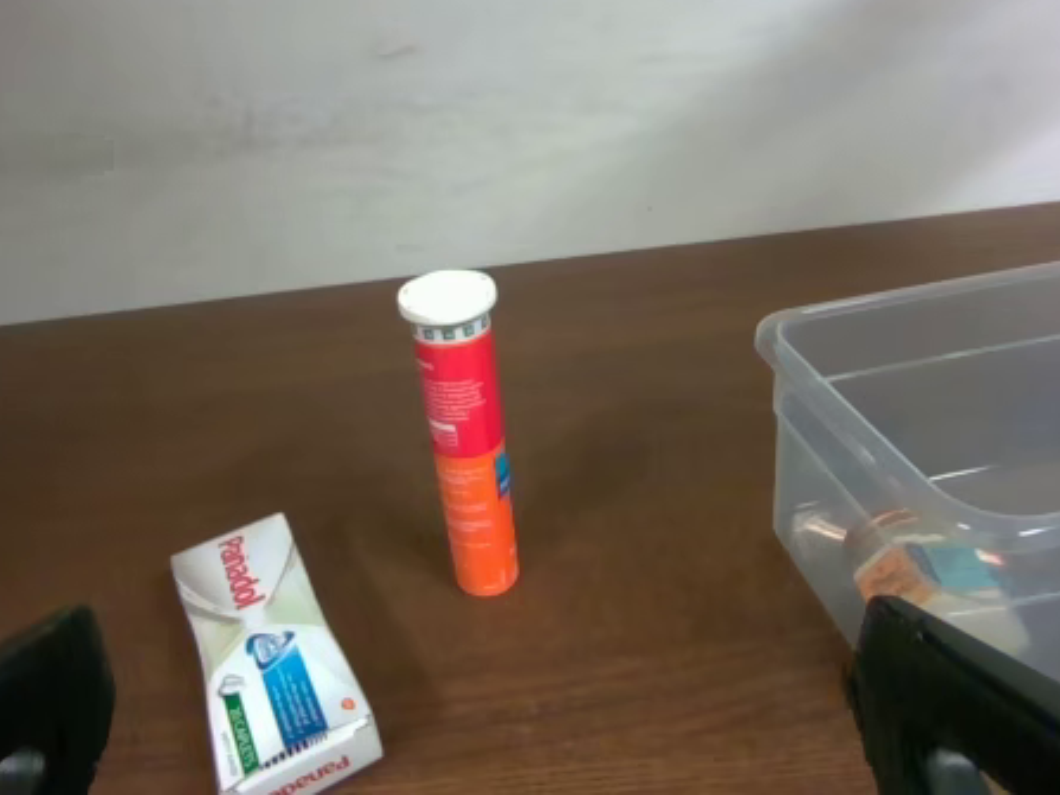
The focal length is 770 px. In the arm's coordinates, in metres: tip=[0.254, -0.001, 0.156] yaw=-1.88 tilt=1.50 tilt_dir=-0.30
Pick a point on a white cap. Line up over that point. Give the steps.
White cap: at (447, 297)
Spot straight below the gripper: below the picture
Error right in the picture ≈ -0.018 m
Error up in the picture ≈ 0.178 m
Picture right, in the arm's axes = (cos(yaw), sin(yaw)) = (cos(-1.88), sin(-1.88)) = (-0.304, -0.953)
Picture up, in the arm's axes = (-sin(yaw), cos(yaw)) = (0.953, -0.304)
Move = error right × picture right + error up × picture up = -0.018 × (-0.304, -0.953) + 0.178 × (0.953, -0.304) = (0.175, -0.037) m
Target = tip + move = (0.254, -0.001) + (0.175, -0.037) = (0.429, -0.038) m
Length of the move = √(0.175² + (-0.037)²) = 0.179 m
Lined up before moving (within 0.02 m)? 0.179 ≥ 0.02, so no
